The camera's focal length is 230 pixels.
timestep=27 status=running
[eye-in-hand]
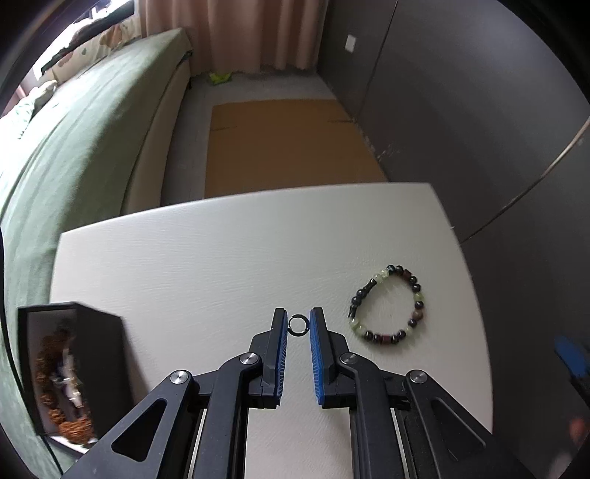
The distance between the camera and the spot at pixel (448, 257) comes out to 18.5 centimeters.
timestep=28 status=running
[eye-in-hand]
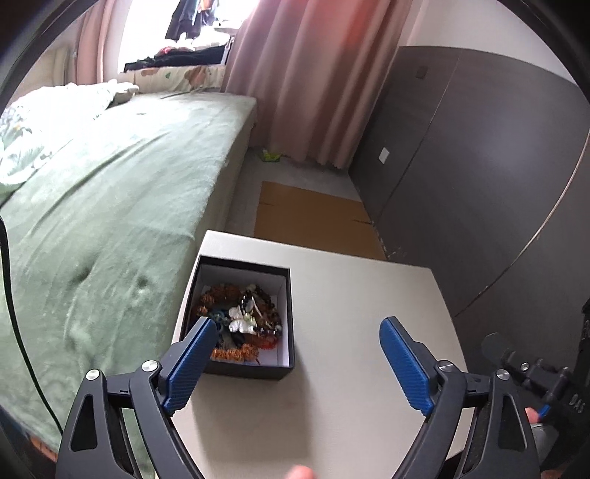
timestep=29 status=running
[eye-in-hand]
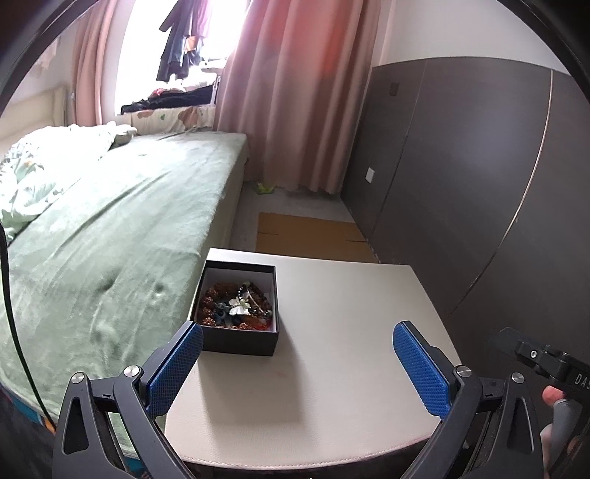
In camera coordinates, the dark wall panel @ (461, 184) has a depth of 64.1 centimeters.
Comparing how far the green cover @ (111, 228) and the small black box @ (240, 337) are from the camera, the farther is the green cover.
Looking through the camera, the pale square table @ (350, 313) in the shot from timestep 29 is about 35.4 centimeters away.
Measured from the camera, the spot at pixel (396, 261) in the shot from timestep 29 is 104.8 centimeters away.
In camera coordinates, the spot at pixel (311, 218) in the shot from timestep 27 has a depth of 18.7 centimeters.
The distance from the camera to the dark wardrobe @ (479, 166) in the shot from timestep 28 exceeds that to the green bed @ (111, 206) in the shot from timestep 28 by 25.5 centimeters.
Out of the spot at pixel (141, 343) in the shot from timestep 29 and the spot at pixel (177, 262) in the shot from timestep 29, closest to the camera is the spot at pixel (141, 343) in the shot from timestep 29.
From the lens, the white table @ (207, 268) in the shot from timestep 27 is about 16.3 centimeters away.
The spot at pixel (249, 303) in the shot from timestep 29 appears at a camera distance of 29.1 centimeters.
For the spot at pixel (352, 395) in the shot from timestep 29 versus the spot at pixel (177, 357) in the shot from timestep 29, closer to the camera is the spot at pixel (177, 357) in the shot from timestep 29.
